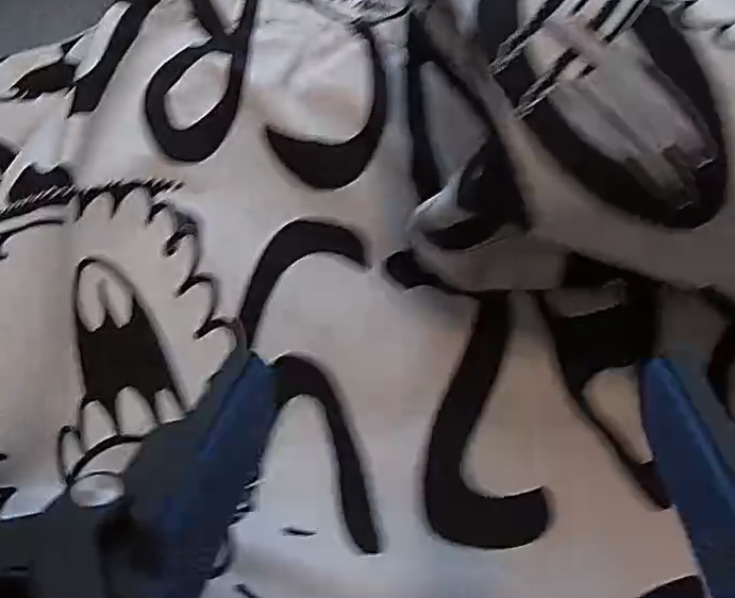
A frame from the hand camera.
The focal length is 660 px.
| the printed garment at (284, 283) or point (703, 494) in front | point (703, 494) |
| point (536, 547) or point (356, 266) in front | point (536, 547) |
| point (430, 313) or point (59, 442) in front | point (59, 442) |
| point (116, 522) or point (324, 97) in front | point (116, 522) |
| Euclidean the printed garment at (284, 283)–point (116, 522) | 5.6 inches |
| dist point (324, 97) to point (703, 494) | 7.9 inches |
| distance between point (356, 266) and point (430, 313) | 1.2 inches |
